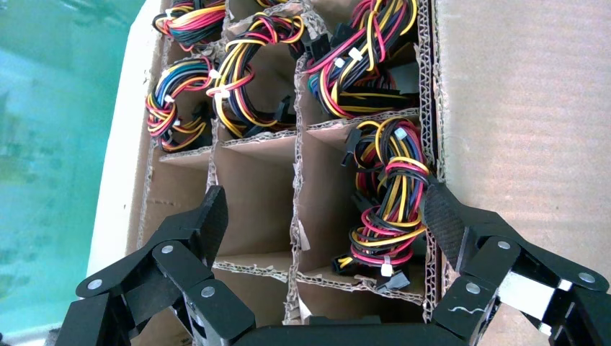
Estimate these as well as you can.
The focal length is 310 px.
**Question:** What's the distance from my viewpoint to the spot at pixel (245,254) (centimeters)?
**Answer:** 26.5

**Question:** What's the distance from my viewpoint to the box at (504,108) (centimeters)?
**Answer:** 14.9

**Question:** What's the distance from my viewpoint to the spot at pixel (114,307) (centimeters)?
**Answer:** 8.8

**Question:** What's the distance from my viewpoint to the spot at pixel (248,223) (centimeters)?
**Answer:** 26.9

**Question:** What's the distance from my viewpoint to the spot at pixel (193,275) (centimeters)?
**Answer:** 9.3

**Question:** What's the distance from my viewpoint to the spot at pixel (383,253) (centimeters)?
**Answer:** 15.5

